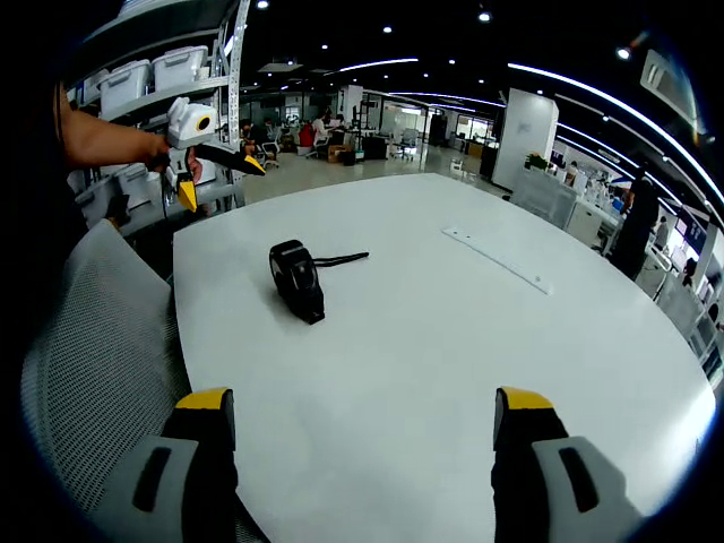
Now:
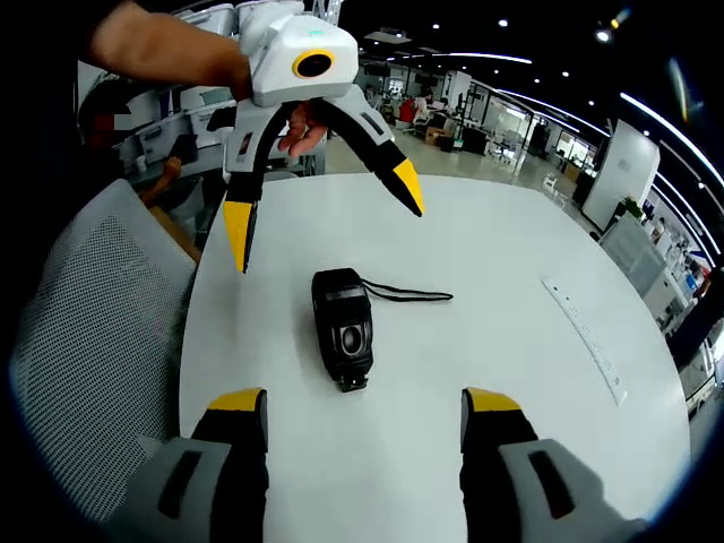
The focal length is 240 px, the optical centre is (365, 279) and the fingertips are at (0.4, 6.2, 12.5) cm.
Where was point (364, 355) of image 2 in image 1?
[317, 288]
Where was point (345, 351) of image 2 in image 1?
[305, 285]
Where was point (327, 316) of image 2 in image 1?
[286, 265]
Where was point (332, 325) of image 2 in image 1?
[290, 267]
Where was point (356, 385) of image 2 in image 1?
[318, 317]
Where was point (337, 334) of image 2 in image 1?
[296, 273]
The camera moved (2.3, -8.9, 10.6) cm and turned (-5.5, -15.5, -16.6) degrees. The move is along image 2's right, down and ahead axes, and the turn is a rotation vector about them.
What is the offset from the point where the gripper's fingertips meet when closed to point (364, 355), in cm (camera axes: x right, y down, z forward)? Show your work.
Match in image 1: (317, 288)
Lens distortion: small
With the camera's turn undone = (317, 288) rotated by (5.5, 15.5, 16.6) degrees = (384, 261)
Parallax in y = 261 - 355 = -94 px
Pixels from centre = 261 - 279 = -18 px
Depth = (focal length * move down - pixels from centre * move ahead) / parallax = (240 * (-8.9) - (-18) * 10.6) / (-94) = (-2136 - (-190.8)) / (-94) = -1945.2 / (-94) = 20.7 cm
Right of the camera ~ -0.1 cm
Down from the camera ~ 6.8 cm
From the fingertips = (right, down, depth) - fingertips = (-0.1, 6.8, 20.7) - (0.4, 6.2, 12.5) = (-0.5, 0.6, 8.2) cm
Is that point where the fingertips would close? no
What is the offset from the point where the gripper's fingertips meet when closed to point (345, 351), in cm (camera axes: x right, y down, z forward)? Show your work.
Match in image 1: (305, 285)
Lens distortion: small
With the camera's turn undone = (305, 285) rotated by (5.5, 15.5, 16.6) degrees = (374, 255)
Parallax in y = 255 - 351 = -96 px
Pixels from centre = 255 - 279 = -24 px
Depth = (focal length * move down - pixels from centre * move ahead) / parallax = (240 * (-8.9) - (-24) * 10.6) / (-96) = (-2136 - (-254.4)) / (-96) = -1881.6 / (-96) = 19.6 cm
Right of the camera ~ -1.7 cm
Down from the camera ~ 6.1 cm
From the fingertips = (right, down, depth) - fingertips = (-1.7, 6.1, 19.6) - (0.4, 6.2, 12.5) = (-2.1, -0.1, 7.1) cm
Is that point where the fingertips would close? no
